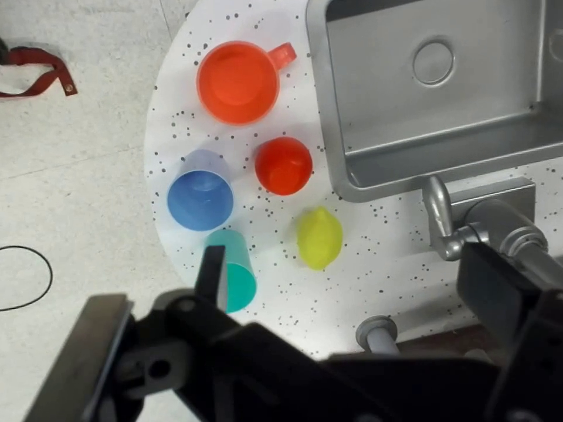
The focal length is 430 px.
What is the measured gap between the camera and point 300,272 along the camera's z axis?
0.407m

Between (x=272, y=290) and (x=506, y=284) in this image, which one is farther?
(x=272, y=290)

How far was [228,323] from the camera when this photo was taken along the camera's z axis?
0.104 m

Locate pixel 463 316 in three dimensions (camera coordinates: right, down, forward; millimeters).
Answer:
(187, 109, 448)

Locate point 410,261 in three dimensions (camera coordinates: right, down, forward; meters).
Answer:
(0.124, 0.049, 0.416)

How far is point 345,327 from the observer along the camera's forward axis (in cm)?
43.7

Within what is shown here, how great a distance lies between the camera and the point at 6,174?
90.8cm

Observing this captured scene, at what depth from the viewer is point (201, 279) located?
0.129 metres

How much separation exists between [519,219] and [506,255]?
33 mm

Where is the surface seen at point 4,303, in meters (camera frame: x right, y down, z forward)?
(-0.672, 0.226, 1.030)

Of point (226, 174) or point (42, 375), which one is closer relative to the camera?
point (226, 174)

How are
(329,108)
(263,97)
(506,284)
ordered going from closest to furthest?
(506,284), (263,97), (329,108)

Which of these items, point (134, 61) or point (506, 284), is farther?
point (134, 61)

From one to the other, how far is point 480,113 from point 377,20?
140 millimetres

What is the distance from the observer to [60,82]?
845 millimetres

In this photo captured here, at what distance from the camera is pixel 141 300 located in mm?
1062

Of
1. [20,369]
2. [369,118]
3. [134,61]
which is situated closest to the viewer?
[369,118]

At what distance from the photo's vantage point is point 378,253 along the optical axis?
1.340 feet

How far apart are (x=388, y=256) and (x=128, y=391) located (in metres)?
0.333

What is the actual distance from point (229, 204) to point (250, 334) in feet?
0.699

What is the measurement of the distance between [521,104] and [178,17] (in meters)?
0.644

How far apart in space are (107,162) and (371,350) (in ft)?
2.358

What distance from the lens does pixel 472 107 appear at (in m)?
0.430
